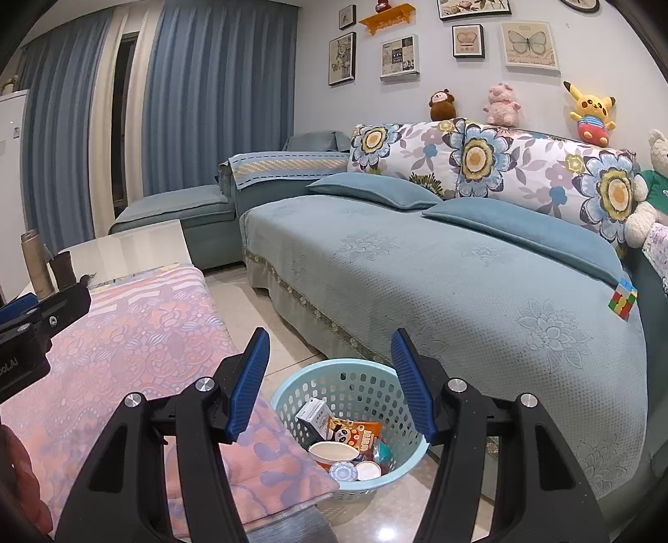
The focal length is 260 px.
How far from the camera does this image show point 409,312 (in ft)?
1.515

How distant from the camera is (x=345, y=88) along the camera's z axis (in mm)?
1639

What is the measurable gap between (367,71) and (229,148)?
1.399 m

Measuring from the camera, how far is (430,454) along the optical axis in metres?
0.488

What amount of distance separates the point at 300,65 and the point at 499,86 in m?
2.069

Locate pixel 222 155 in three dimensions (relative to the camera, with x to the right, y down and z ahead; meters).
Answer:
(-1.030, -1.071, 2.077)

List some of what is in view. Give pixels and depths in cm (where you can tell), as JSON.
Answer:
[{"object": "small white carton", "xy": [315, 417], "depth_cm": 44.4}, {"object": "light blue perforated basket", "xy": [377, 379], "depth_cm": 48.1}, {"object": "colour cube", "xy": [624, 299]}, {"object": "white bowl", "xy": [335, 452], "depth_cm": 41.1}, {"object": "orange snack packet", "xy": [359, 434], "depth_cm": 45.0}]

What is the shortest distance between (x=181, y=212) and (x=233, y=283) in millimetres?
475

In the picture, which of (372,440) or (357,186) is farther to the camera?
(357,186)

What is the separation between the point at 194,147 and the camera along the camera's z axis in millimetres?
1878

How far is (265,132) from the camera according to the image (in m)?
2.231

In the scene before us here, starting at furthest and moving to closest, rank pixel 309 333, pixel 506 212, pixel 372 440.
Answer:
pixel 309 333 > pixel 506 212 > pixel 372 440

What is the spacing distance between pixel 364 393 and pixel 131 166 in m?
2.433

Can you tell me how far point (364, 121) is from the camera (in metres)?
1.600

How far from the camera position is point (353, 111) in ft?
5.426

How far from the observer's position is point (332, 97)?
1780 mm

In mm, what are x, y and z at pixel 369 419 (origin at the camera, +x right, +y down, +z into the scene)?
(81, 335, 518)

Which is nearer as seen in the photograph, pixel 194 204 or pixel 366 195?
pixel 366 195
